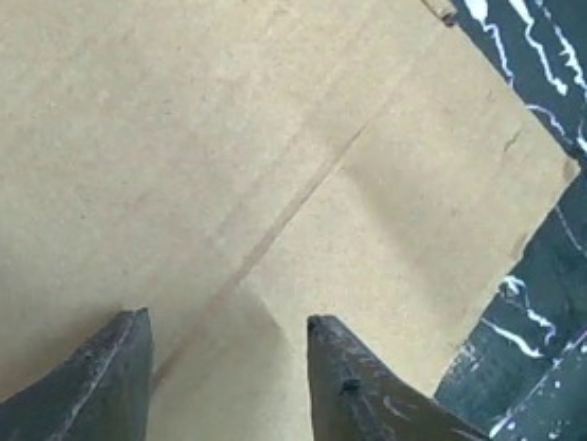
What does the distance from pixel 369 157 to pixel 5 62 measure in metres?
0.077

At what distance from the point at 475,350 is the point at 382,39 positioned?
4.21 inches

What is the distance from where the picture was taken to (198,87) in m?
0.164

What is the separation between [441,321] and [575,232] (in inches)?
4.18

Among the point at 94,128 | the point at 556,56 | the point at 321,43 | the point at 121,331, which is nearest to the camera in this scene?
the point at 121,331

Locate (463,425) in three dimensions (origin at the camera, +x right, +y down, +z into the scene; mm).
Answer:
(19, 23, 96)

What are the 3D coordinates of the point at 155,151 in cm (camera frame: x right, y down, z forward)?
(-2.7, -1.3, 15.8)

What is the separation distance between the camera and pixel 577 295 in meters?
0.266

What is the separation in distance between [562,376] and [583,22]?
0.118 m

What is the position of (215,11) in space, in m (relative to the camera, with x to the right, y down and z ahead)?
(-0.016, -0.042, 0.167)

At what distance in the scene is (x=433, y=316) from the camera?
0.180 metres

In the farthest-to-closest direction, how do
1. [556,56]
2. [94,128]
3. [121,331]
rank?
[556,56]
[94,128]
[121,331]

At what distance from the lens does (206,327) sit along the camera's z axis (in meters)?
0.158

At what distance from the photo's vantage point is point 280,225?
0.168m

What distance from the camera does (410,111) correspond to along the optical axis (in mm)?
184

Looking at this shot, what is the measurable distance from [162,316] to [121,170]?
0.094ft

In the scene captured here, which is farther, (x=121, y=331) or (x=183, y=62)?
(x=183, y=62)

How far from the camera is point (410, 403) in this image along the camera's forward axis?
0.102 m

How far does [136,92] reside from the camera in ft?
0.519

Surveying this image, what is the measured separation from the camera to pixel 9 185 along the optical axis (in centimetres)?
14.6

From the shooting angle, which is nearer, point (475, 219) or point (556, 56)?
point (475, 219)

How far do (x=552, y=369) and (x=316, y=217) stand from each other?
12.4 cm

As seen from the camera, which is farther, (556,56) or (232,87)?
(556,56)
